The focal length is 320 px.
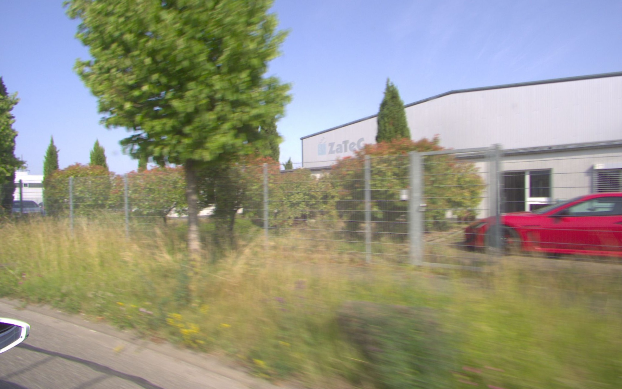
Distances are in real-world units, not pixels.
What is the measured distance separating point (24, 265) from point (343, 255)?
19.6ft

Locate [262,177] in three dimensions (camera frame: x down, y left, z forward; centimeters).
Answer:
(-42, 125, 810)

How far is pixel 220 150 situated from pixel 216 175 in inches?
189

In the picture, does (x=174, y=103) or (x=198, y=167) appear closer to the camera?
(x=174, y=103)

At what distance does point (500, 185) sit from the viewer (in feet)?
16.8

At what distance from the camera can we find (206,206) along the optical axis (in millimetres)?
8797

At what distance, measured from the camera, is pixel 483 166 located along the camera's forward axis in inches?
543

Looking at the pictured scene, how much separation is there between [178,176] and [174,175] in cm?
51

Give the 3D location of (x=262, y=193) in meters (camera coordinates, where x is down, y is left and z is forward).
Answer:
(-0.02, 1.24, 8.07)

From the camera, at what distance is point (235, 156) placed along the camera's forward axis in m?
4.27

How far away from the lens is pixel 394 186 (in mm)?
7143

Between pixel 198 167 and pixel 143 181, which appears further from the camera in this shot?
pixel 143 181

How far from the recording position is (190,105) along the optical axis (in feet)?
10.5

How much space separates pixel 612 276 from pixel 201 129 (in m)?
6.38

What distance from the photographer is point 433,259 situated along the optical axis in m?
6.61

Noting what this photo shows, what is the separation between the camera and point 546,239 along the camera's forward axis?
6661mm

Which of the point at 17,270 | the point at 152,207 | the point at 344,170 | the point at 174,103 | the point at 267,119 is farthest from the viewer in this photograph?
the point at 152,207

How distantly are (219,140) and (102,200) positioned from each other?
405 inches

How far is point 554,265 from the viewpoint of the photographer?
612 cm

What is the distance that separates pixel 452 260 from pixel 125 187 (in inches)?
362

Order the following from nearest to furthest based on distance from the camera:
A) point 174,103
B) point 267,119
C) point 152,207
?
point 174,103 → point 267,119 → point 152,207

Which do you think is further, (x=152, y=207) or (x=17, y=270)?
(x=152, y=207)

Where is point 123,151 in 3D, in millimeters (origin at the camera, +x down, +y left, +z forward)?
(-522, 2389, 4079)
